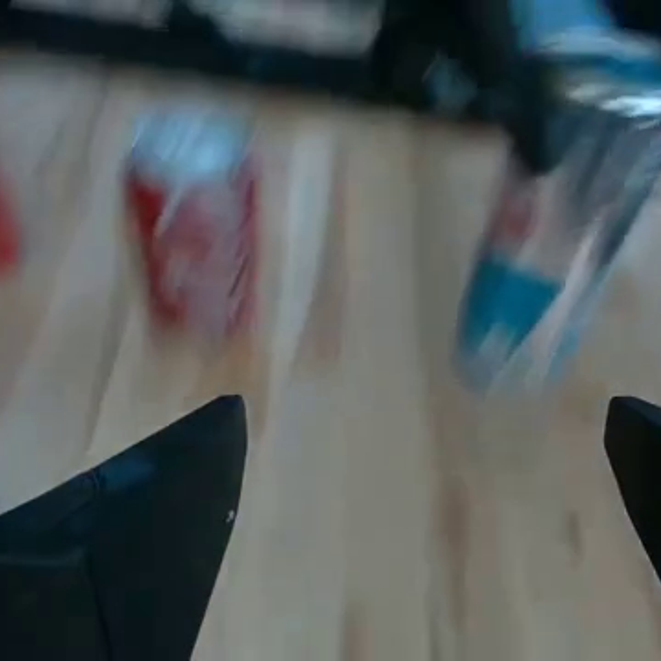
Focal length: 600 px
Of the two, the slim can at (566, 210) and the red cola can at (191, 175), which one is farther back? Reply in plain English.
Farther: the red cola can
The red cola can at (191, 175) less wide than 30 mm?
no
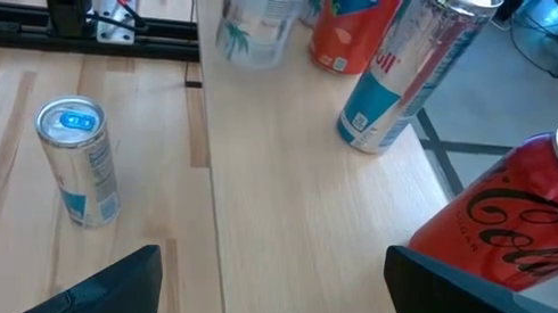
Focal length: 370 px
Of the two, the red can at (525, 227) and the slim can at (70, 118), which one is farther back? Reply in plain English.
Farther: the slim can
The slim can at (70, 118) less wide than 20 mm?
no
